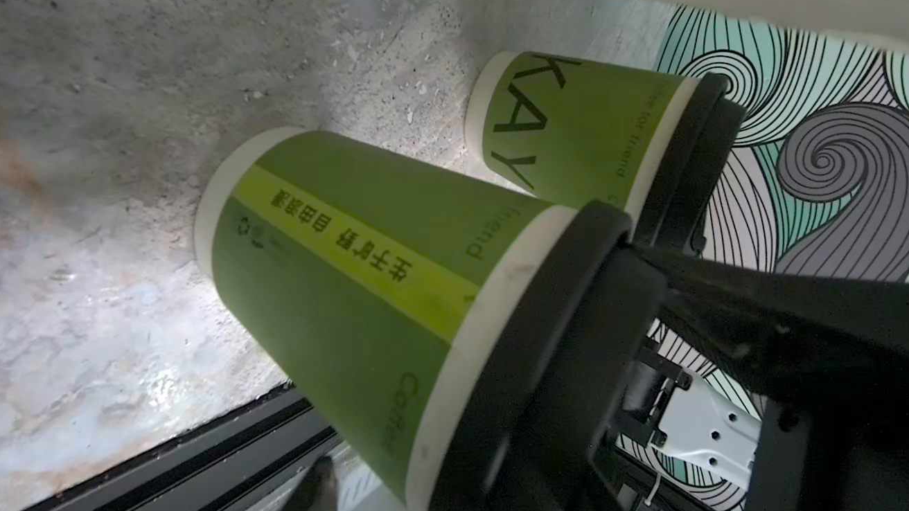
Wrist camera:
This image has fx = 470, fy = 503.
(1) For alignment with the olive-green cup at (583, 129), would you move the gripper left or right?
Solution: right
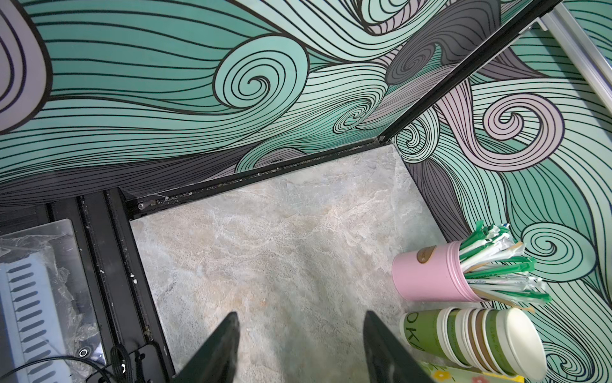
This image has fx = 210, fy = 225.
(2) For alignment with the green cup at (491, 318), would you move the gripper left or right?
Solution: right
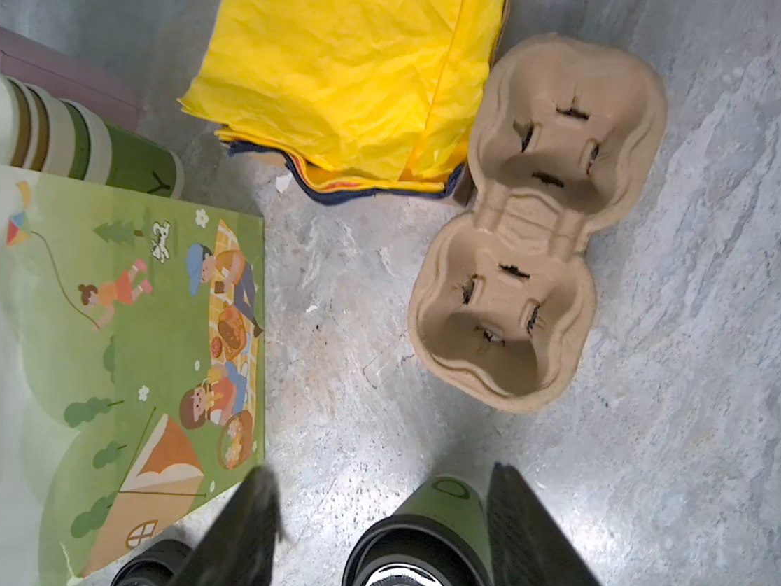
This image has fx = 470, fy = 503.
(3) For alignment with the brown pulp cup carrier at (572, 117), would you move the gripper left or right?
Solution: right
